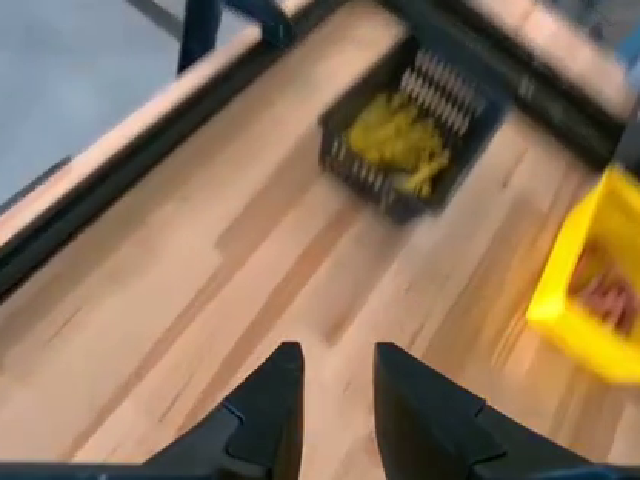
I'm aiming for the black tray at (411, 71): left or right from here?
Hmm, right.
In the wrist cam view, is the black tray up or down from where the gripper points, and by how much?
8.0 centimetres up in the wrist view.
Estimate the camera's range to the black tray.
44.8 centimetres.
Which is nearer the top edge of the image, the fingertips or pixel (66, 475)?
The fingertips are closer to the top edge than pixel (66, 475).
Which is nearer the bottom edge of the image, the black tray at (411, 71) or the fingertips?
The fingertips are closer to the bottom edge than the black tray at (411, 71).
